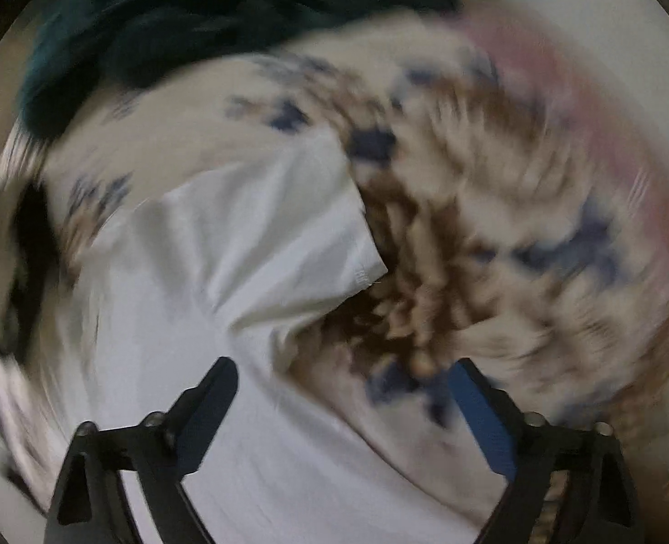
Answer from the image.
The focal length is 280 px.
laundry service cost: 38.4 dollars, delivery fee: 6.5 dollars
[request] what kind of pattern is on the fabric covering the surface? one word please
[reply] floral
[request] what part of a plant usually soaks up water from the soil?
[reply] the roots
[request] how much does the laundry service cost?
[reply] the laundry service costs 38.4 dollars.
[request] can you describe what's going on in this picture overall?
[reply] a white garment that looks like a t-shirt is spread out on a patterned cloth with brown, cream and dark blue areas. two dark gripper fingers reach in from the bottom, and there's some dark green fabric near the top. the picture is a bit blurry.
[request] How far does the camera sit from the shirt located at (200, 292)?
[reply] The shirt located at (200, 292) sits about 20.7cm away.
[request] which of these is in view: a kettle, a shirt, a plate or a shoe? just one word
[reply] shirt
[request] Which has the lower depth value, the bedspread located at (504, 246) or the spot at (300, 51)?
[reply] The bedspread located at (504, 246) is closer.
